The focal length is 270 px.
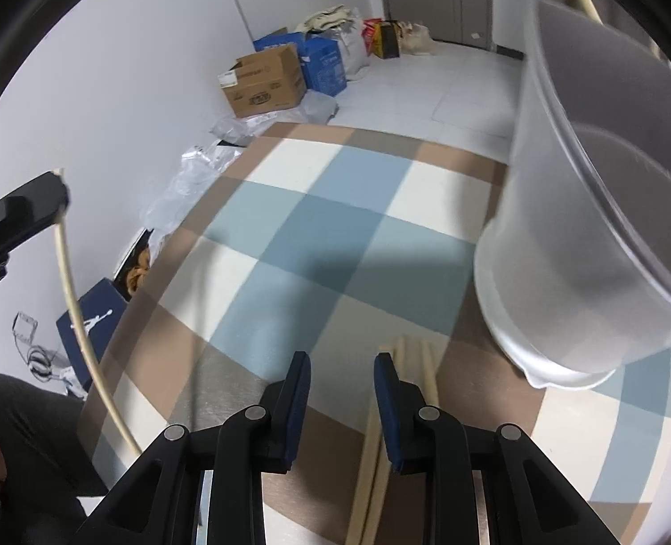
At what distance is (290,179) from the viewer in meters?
0.205

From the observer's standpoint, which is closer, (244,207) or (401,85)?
(244,207)

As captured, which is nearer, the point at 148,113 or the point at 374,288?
the point at 374,288

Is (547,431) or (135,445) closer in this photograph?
(547,431)

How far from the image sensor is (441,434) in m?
0.063

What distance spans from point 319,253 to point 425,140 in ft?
0.446

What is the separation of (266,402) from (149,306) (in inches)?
5.96

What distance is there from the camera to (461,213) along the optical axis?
0.529ft

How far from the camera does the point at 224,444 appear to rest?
0.059m

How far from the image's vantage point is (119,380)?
0.488 ft

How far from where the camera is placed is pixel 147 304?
17.5 cm

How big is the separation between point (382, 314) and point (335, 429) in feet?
0.207

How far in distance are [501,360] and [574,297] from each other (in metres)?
0.066

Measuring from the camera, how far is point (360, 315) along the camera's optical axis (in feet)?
0.466

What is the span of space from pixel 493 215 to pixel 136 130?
3.198 feet

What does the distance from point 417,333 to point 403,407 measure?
0.192 feet

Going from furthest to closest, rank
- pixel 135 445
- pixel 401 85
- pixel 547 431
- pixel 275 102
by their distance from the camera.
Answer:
pixel 401 85 > pixel 275 102 > pixel 135 445 > pixel 547 431

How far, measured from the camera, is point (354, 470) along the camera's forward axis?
104mm

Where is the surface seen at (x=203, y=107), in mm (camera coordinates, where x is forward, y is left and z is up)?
(798, 492, 617)

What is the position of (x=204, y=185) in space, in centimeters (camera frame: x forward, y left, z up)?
(68.4, 36.7, 24.8)

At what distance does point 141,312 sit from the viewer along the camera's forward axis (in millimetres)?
173

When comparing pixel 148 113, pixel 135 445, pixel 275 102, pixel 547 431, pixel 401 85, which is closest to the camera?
pixel 547 431

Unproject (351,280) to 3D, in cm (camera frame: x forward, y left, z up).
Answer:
(15.3, -0.9, -0.4)
